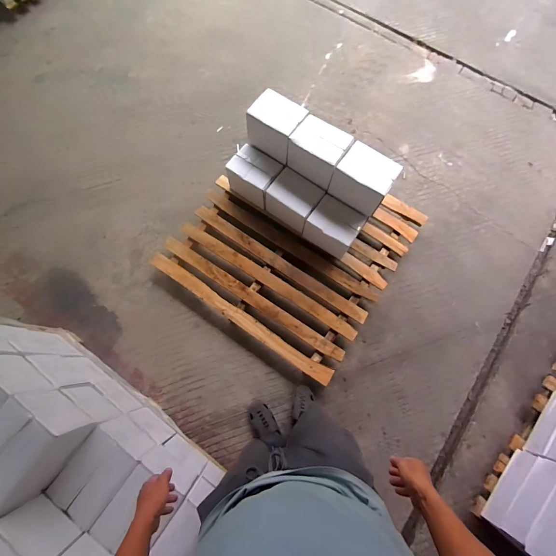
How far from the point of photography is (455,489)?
1356 mm

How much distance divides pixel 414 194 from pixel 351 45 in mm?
1196

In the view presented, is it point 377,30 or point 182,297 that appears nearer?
point 182,297

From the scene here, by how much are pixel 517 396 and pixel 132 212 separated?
2165 millimetres

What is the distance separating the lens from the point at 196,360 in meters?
1.474

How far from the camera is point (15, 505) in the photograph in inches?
31.31

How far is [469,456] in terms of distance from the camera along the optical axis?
4.496 ft

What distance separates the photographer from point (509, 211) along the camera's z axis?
5.797ft

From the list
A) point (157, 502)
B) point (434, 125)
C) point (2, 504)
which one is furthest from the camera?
point (434, 125)

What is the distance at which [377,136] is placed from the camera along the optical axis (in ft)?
6.072

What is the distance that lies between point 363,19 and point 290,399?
259.9cm

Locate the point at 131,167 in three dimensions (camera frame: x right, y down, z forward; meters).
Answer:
(-0.867, -0.654, 1.780)

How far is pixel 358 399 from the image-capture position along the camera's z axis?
1.433m

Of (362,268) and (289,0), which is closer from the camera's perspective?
(362,268)

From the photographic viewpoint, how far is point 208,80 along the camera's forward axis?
6.312ft

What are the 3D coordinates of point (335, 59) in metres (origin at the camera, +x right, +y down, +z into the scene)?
(0.386, -1.463, 2.020)

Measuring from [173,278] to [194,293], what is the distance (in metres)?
0.133

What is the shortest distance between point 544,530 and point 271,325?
1210mm

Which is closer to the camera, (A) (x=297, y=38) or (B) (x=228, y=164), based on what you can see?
(B) (x=228, y=164)

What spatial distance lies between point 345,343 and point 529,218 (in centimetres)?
134.1

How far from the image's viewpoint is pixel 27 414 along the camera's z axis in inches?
31.22

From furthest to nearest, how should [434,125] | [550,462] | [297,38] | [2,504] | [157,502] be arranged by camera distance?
[297,38], [434,125], [550,462], [2,504], [157,502]

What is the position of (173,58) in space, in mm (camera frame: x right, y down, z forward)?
(-696, -1471, 2018)
